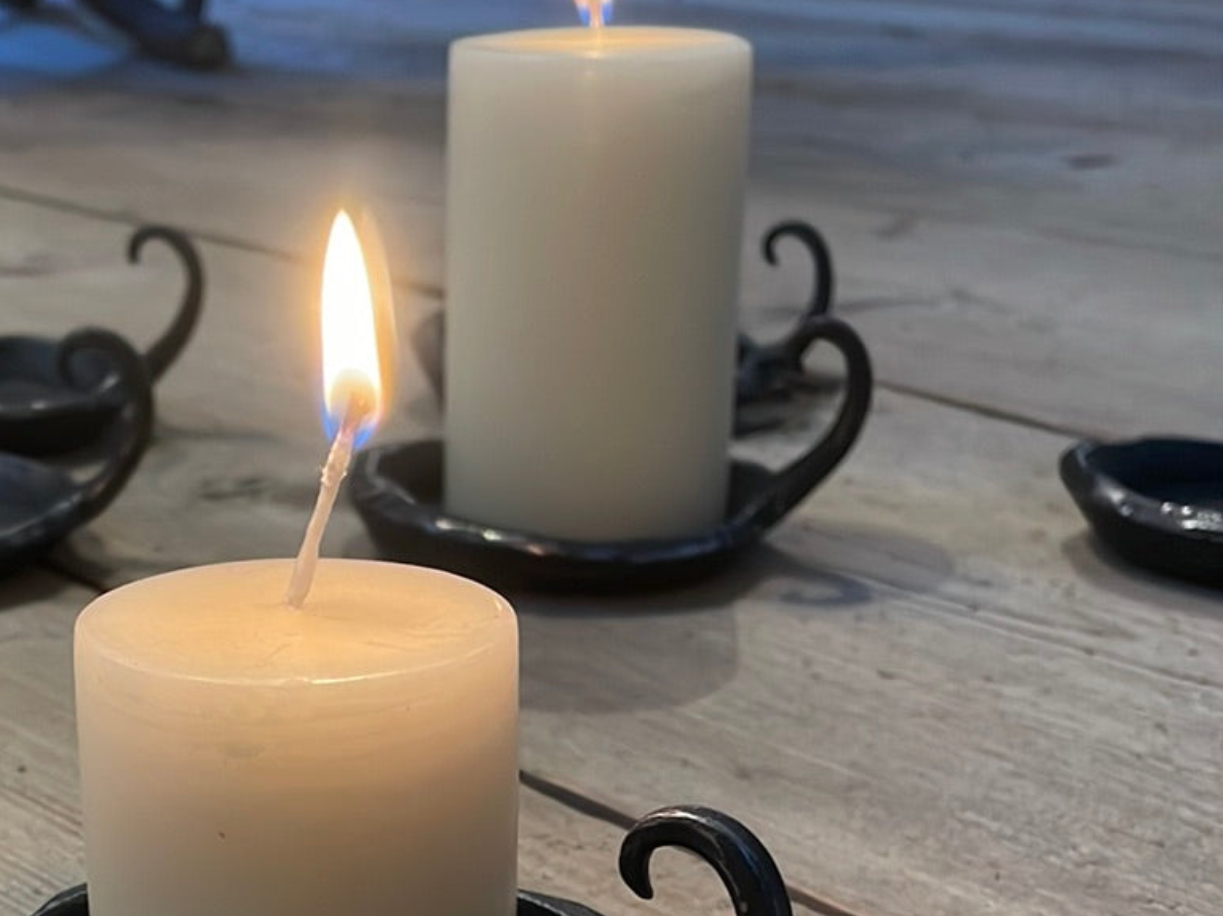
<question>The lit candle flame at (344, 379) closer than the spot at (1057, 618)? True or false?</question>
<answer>True.</answer>
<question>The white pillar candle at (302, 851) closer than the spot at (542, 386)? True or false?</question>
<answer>True.</answer>
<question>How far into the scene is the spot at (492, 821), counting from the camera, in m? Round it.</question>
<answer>Looks like 0.54 meters.</answer>
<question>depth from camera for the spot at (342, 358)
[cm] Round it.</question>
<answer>Roughly 55 centimeters.</answer>
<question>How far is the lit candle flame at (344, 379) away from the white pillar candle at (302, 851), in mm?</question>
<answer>roughly 77 millimeters</answer>
